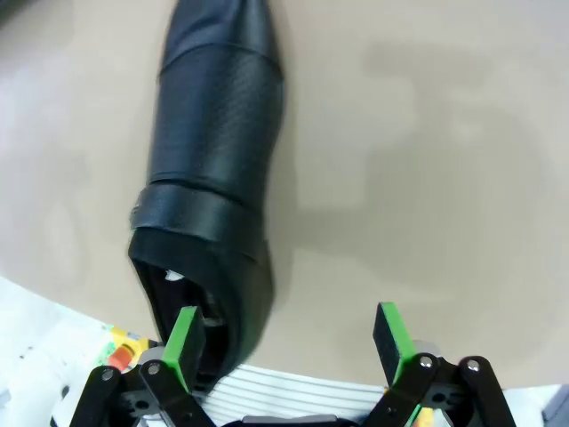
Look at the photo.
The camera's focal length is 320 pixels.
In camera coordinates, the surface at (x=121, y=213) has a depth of 27 cm.
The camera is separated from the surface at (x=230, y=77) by 16 cm.
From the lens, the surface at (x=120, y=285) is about 31 cm away.
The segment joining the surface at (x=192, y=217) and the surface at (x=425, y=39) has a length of 17 cm.
